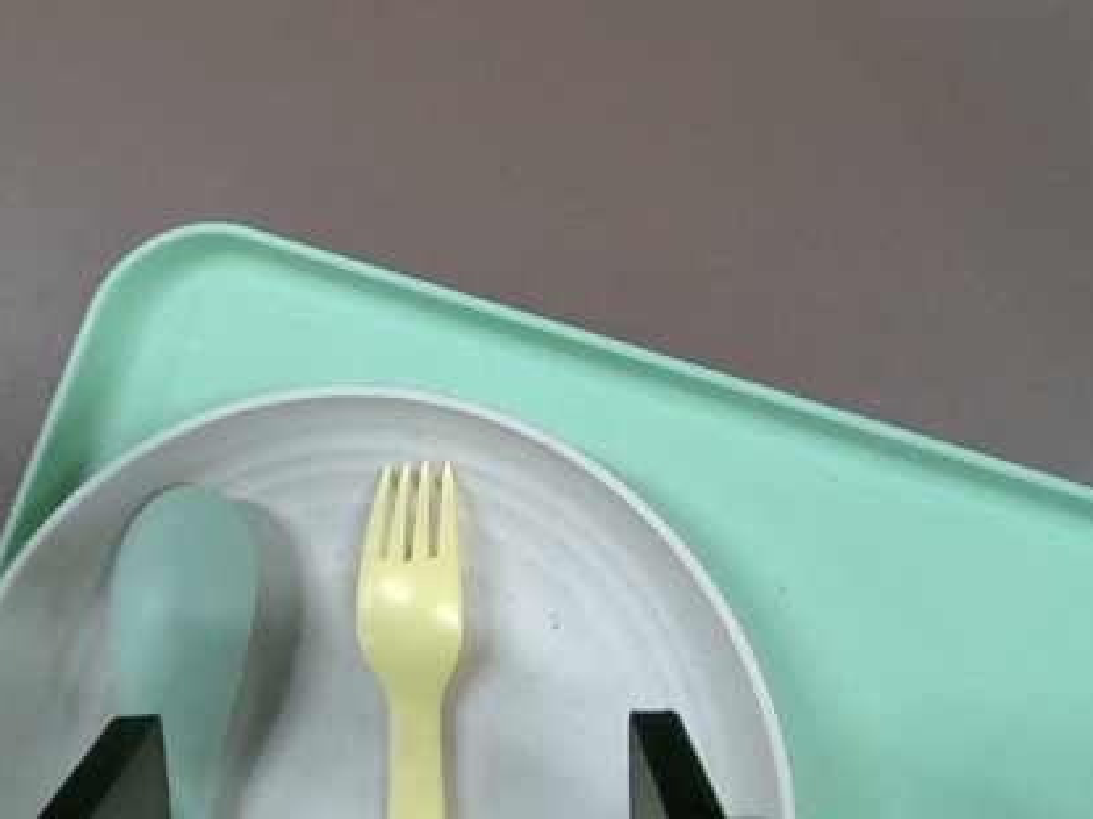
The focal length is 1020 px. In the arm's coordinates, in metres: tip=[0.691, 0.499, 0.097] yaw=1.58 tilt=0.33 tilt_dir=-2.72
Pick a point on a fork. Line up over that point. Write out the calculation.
Fork: pixel (409, 607)
Going straight down, the gripper lands at: (465, 689)
Gap right in the image ≈ -0.011 m
Gap up in the image ≈ 0.020 m
Image right, in the arm's axes = (cos(yaw), sin(yaw)) = (cos(1.58), sin(1.58)) = (-0.009, 1.000)
Image up, in the arm's axes = (-sin(yaw), cos(yaw)) = (-1.000, -0.009)
Move = gap right × image right + gap up × image up = -0.011 × (-0.009, 1.000) + 0.020 × (-1.000, -0.009) = (-0.020, -0.011) m
Goal = tip + move = (0.691, 0.499) + (-0.020, -0.011) = (0.671, 0.488) m
Distance to move = √((-0.020)² + (-0.011)²) = 0.023 m
Lined up before moving (within 0.02 m)? 0.023 ≥ 0.02, so no
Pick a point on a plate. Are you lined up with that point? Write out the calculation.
Plate: pixel (596, 620)
Going straight down, the gripper lands at: (465, 689)
Gap right in the image ≈ 0.032 m
Gap up in the image ≈ 0.017 m
Image right, in the arm's axes = (cos(yaw), sin(yaw)) = (cos(1.58), sin(1.58)) = (-0.009, 1.000)
Image up, in the arm's axes = (-sin(yaw), cos(yaw)) = (-1.000, -0.009)
Move = gap right × image right + gap up × image up = 0.032 × (-0.009, 1.000) + 0.017 × (-1.000, -0.009) = (-0.017, 0.032) m
Goal = tip + move = (0.691, 0.499) + (-0.017, 0.032) = (0.674, 0.531) m
Distance to move = √((-0.017)² + 0.032²) = 0.036 m
Lined up (within 0.02 m)? 0.036 ≥ 0.02, so no
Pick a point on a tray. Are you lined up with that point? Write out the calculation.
Tray: pixel (1033, 678)
Going straight down, the gripper lands at: (465, 689)
Gap right in the image ≈ 0.134 m
Gap up in the image ≈ 0.002 m
Image right, in the arm's axes = (cos(yaw), sin(yaw)) = (cos(1.58), sin(1.58)) = (-0.009, 1.000)
Image up, in the arm's axes = (-sin(yaw), cos(yaw)) = (-1.000, -0.009)
Move = gap right × image right + gap up × image up = 0.134 × (-0.009, 1.000) + 0.002 × (-1.000, -0.009) = (-0.003, 0.134) m
Goal = tip + move = (0.691, 0.499) + (-0.003, 0.134) = (0.688, 0.633) m
Distance to move = √((-0.003)² + 0.134²) = 0.134 m
Lined up (within 0.02 m)? 0.134 ≥ 0.02, so no
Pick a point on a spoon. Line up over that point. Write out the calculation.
Spoon: pixel (185, 572)
Going straight down, the gripper lands at: (465, 689)
Gap right in the image ≈ -0.060 m
Gap up in the image ≈ 0.029 m
Image right, in the arm's axes = (cos(yaw), sin(yaw)) = (cos(1.58), sin(1.58)) = (-0.009, 1.000)
Image up, in the arm's axes = (-sin(yaw), cos(yaw)) = (-1.000, -0.009)
Move = gap right × image right + gap up × image up = -0.060 × (-0.009, 1.000) + 0.029 × (-1.000, -0.009) = (-0.028, -0.060) m
Goal = tip + move = (0.691, 0.499) + (-0.028, -0.060) = (0.663, 0.439) m
Distance to move = √((-0.028)² + (-0.060)²) = 0.066 m
Lined up before moving (within 0.02 m)? 0.066 ≥ 0.02, so no
